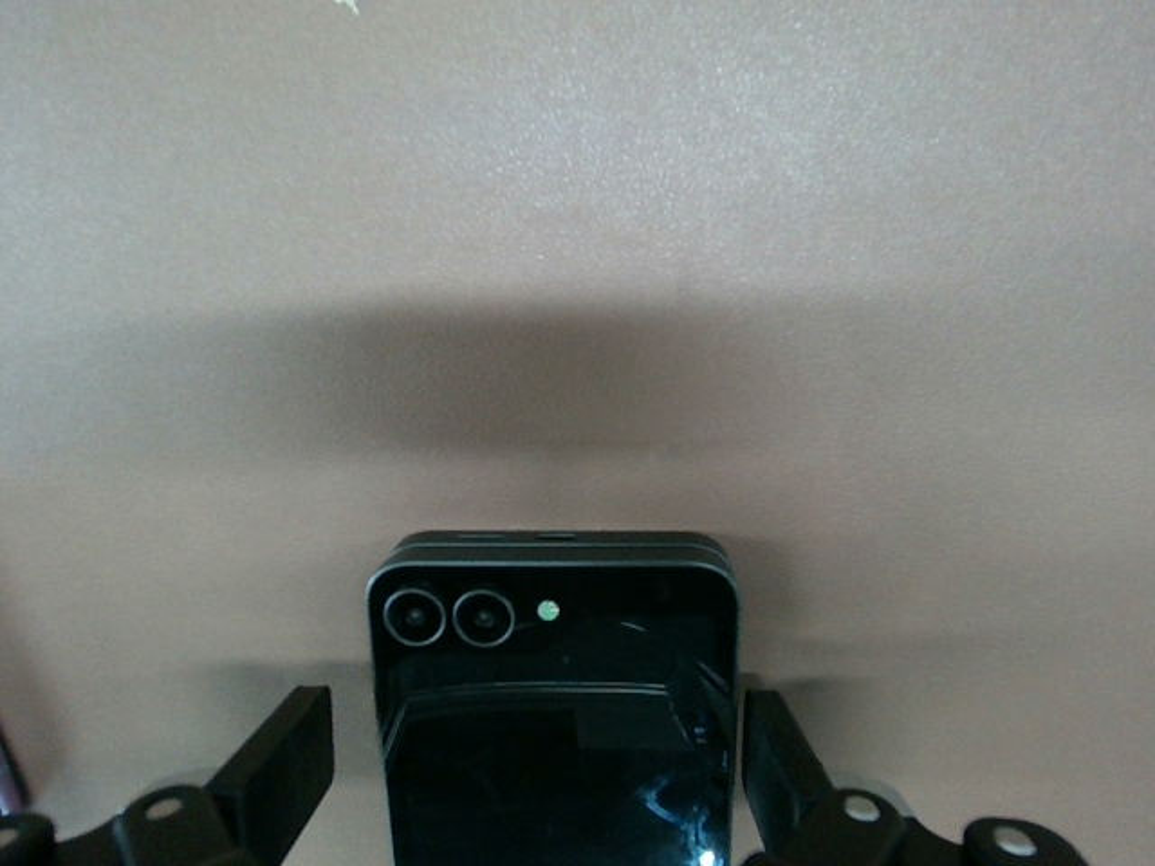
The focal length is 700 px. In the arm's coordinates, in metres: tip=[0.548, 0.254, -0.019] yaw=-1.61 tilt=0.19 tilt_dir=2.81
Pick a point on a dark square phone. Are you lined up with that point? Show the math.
Dark square phone: pixel (554, 675)
Spot straight below the gripper: (539, 705)
Offset right in the picture ~ 0.007 m
Offset up in the picture ~ 0.025 m
Picture right, in the arm's axes = (cos(yaw), sin(yaw)) = (cos(-1.61), sin(-1.61)) = (-0.039, -0.999)
Picture up, in the arm's axes = (-sin(yaw), cos(yaw)) = (0.999, -0.039)
Move = offset right * picture right + offset up * picture up = 0.007 * (-0.039, -0.999) + 0.025 * (0.999, -0.039) = (0.025, -0.008) m
New position = tip + move = (0.548, 0.254) + (0.025, -0.008) = (0.573, 0.246) m
Length of the move = sqrt(0.025**2 + (-0.008)**2) = 0.026 m
Lined up (within 0.02 m)? 0.026 >= 0.02, so no
